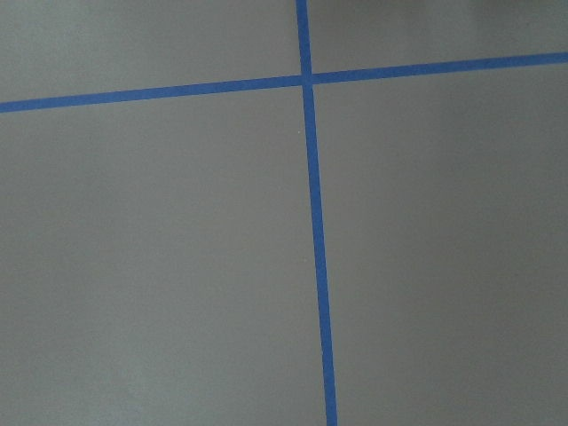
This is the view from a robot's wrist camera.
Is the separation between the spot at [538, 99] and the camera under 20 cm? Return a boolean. false
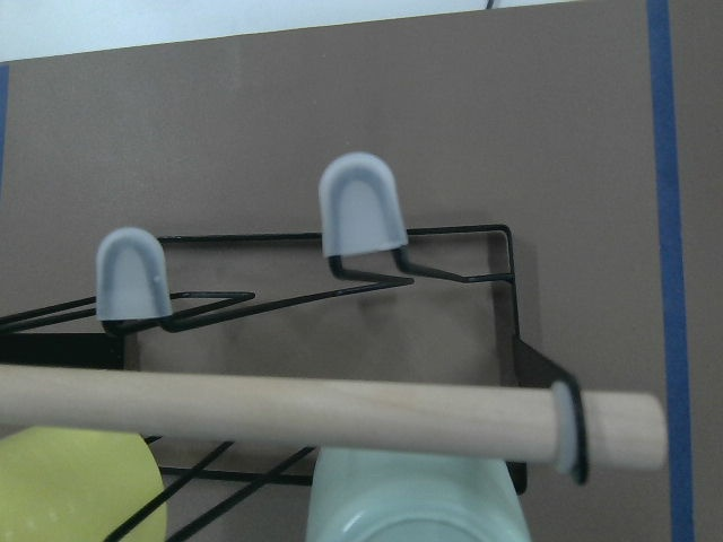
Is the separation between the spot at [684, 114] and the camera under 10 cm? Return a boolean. false
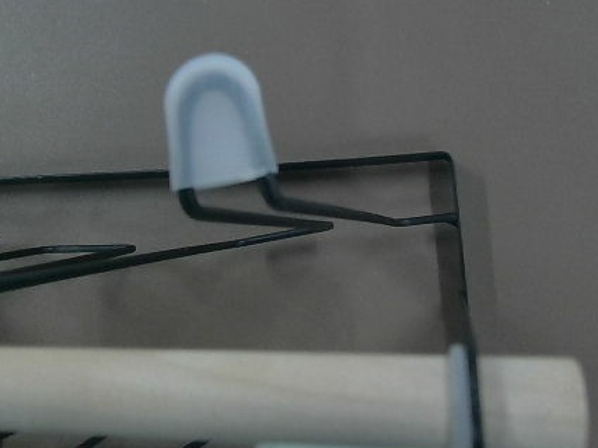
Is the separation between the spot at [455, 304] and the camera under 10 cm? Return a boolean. false
